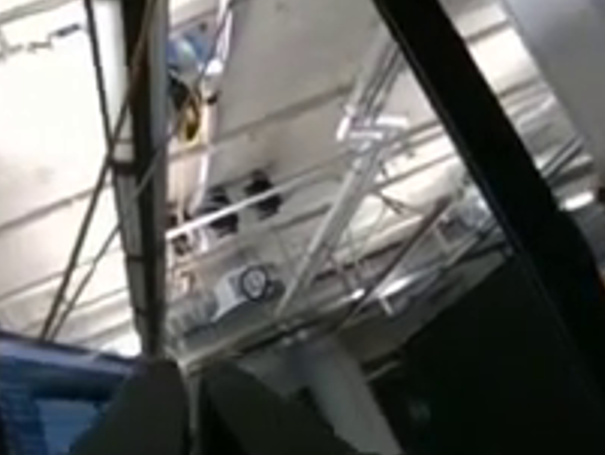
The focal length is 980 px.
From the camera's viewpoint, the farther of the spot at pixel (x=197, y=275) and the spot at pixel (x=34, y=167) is the spot at pixel (x=197, y=275).
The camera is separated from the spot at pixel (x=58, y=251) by 16 ft.
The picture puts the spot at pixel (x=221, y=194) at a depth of 16 ft.
